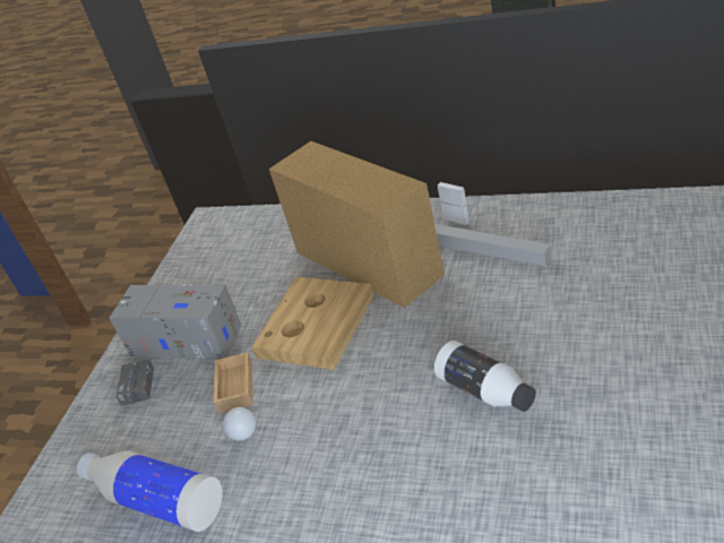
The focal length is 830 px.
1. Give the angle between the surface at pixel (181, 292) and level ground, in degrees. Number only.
0
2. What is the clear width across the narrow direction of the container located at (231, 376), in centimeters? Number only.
3.7
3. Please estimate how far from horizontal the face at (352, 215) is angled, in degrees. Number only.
90
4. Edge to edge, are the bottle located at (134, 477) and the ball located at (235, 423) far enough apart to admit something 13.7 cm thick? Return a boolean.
False
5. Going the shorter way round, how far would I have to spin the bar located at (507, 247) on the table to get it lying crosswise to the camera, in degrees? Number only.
31
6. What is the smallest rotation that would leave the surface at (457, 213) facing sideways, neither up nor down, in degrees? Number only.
0
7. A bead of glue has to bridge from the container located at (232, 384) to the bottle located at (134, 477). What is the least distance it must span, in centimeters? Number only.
10.8
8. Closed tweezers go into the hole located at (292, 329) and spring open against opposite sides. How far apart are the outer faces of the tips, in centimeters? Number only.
3.3
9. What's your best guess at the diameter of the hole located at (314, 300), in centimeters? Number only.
3.0
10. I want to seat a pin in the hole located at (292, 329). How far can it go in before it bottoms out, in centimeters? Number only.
1.4
